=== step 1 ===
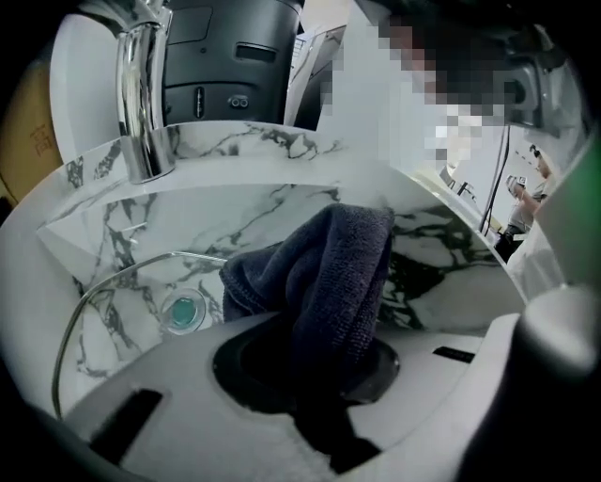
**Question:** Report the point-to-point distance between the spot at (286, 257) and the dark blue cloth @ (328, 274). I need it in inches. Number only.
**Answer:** 1.2

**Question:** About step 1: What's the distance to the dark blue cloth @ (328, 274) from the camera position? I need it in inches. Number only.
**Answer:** 2.8

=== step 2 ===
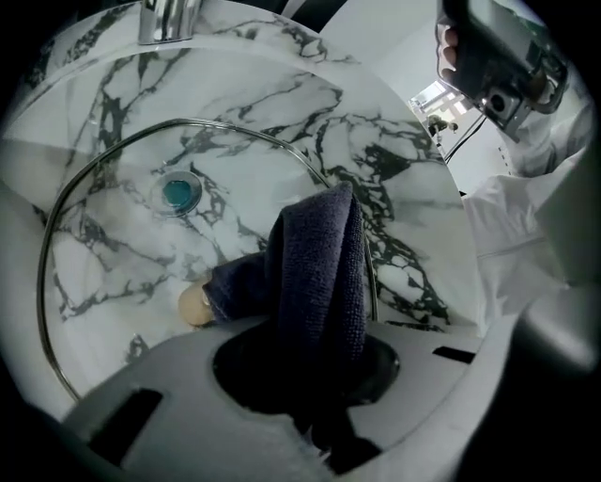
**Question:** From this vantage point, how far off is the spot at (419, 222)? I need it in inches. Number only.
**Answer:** 4.9

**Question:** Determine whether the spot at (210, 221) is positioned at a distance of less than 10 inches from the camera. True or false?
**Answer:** True

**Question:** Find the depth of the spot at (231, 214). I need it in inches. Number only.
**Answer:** 6.0

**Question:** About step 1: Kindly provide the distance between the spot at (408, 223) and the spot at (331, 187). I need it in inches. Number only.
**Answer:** 3.2

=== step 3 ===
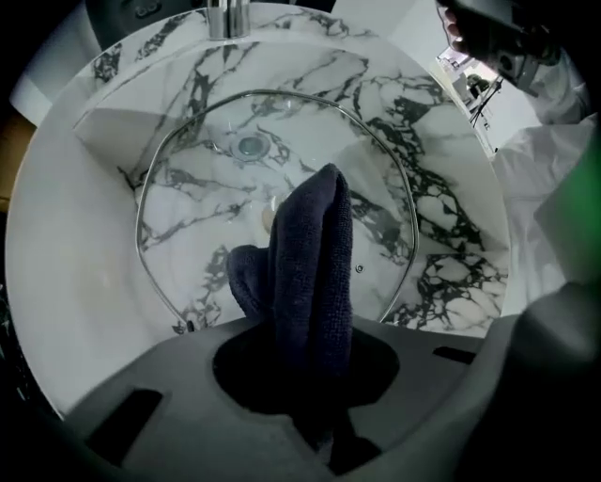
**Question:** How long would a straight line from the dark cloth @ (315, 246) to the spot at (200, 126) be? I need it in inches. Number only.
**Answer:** 9.0

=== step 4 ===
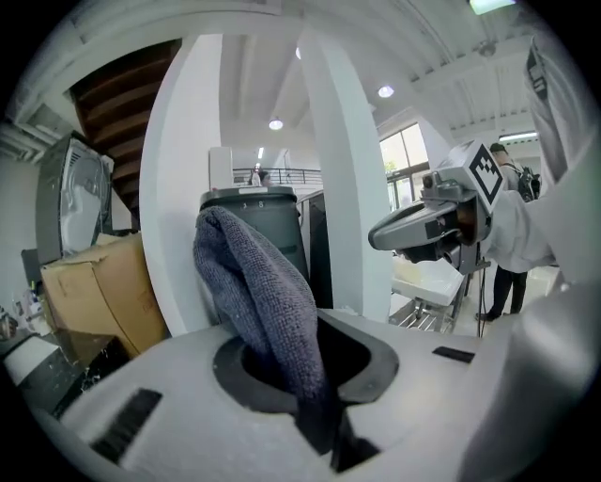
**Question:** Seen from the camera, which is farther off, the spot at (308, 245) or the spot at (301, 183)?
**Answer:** spot at (301, 183)

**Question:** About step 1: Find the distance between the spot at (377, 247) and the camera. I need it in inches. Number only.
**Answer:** 2.6

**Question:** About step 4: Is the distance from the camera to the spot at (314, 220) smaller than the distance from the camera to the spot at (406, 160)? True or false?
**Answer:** True

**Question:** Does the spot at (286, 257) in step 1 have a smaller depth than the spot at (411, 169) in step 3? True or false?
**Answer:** True

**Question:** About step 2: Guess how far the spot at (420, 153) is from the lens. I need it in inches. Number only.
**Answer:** 3.9

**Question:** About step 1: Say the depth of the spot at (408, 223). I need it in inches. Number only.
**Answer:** 3.5

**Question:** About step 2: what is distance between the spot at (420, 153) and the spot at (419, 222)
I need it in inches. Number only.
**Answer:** 2.8

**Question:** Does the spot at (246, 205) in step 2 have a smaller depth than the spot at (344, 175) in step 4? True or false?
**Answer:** True

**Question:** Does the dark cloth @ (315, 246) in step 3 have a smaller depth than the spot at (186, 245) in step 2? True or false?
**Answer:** True

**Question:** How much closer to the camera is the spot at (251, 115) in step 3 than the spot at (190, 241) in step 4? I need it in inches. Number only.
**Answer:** 21.9

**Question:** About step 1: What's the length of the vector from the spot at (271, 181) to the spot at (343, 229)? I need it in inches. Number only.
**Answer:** 3.1

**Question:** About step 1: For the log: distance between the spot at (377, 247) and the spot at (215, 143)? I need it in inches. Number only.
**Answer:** 7.4

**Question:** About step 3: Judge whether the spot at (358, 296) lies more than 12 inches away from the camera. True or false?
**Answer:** False

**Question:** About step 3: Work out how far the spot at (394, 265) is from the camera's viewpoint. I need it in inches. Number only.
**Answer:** 8.2

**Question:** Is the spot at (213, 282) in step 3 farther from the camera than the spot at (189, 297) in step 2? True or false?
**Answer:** True

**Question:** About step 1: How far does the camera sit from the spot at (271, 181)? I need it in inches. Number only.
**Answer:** 4.6

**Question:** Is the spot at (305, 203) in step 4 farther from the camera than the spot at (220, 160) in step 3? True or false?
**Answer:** True

